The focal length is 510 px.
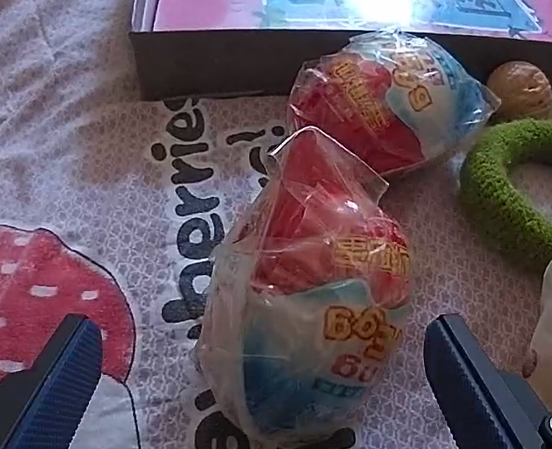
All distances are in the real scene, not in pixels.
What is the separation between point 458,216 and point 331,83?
0.217 ft

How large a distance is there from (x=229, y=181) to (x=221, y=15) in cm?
11.0

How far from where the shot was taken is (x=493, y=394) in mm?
85

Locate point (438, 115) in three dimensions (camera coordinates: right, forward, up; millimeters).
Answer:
(54, 162, 35)

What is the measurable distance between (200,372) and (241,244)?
1.87 inches

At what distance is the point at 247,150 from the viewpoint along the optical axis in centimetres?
19.8

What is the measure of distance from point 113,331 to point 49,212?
0.177ft

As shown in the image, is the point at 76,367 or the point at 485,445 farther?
the point at 76,367

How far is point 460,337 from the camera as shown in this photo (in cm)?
10.3

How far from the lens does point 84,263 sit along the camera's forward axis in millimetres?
162

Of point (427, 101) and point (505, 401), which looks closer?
point (505, 401)

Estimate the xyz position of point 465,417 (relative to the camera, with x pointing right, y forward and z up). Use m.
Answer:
(0.037, 0.091, -0.038)

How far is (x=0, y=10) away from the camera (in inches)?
9.57

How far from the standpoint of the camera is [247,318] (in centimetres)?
11.2

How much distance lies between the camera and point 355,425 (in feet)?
0.464

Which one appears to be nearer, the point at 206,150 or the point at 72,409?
the point at 72,409

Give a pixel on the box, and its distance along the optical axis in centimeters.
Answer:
(192, 77), 20.8 centimeters

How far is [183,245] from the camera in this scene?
0.169 metres
